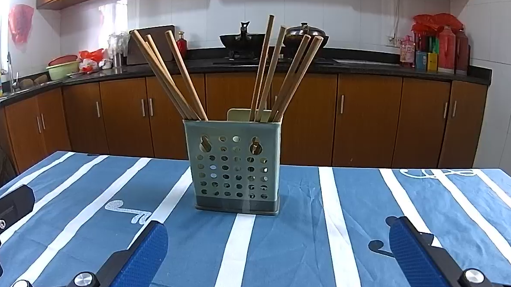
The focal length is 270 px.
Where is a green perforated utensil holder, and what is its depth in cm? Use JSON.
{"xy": [232, 155], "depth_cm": 35.9}
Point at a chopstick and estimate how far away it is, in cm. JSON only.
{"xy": [269, 77], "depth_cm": 29.4}
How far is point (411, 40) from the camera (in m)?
1.830
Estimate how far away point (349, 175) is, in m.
0.515
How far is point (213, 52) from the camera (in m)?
1.915
